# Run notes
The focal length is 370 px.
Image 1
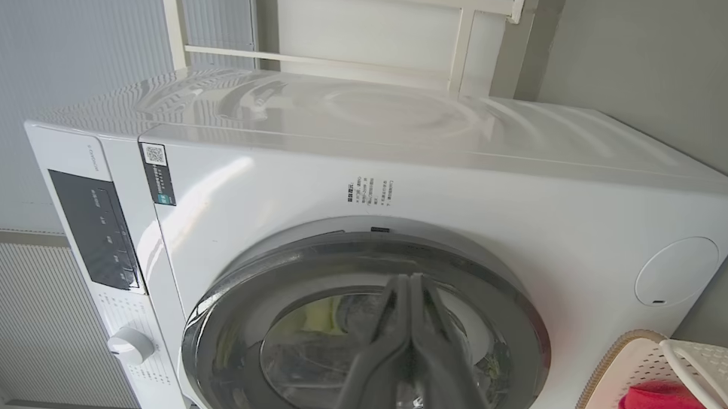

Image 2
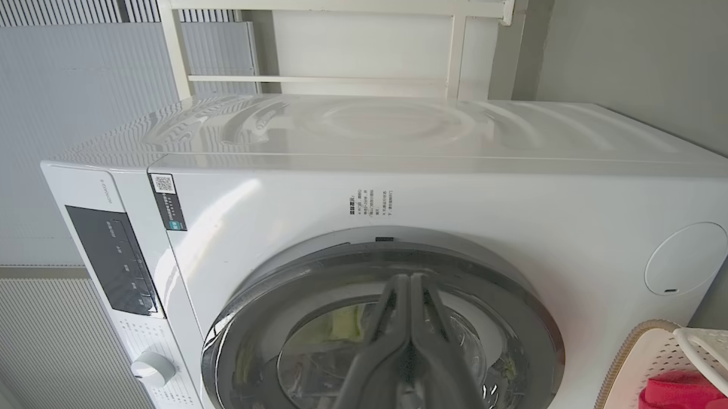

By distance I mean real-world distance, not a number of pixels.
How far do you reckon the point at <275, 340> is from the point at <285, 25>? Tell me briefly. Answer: I'd say 82.7 cm.
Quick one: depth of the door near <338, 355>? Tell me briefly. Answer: About 49.3 cm.
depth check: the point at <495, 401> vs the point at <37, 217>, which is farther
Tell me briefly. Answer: The point at <37, 217>, it's more distant.
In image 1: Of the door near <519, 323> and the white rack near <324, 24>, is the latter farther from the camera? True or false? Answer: true
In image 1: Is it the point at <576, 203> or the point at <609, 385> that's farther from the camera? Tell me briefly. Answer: The point at <609, 385>, by depth.
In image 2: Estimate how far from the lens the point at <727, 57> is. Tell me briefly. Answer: 41.5 cm from the camera.
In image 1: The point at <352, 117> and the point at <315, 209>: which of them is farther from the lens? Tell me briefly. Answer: Farther: the point at <352, 117>
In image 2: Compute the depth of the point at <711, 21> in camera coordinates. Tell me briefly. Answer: 44.1 cm, roughly.
